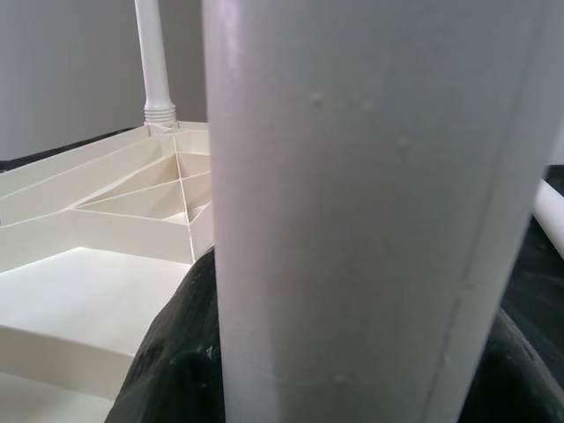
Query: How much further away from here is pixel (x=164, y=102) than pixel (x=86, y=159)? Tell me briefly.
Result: Along the optical axis, pixel (x=164, y=102) is offset behind pixel (x=86, y=159) by 4.8 inches.
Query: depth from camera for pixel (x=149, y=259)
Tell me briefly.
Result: In this image, the depth of pixel (x=149, y=259) is roughly 10.0 inches.
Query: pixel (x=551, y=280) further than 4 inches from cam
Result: Yes
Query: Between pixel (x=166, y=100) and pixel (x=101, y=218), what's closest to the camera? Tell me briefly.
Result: Between pixel (x=166, y=100) and pixel (x=101, y=218), the one that comes first in depth is pixel (x=101, y=218).
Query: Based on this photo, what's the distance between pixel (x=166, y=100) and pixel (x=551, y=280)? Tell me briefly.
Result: Measured point to point, pixel (x=166, y=100) and pixel (x=551, y=280) are 19.6 inches apart.
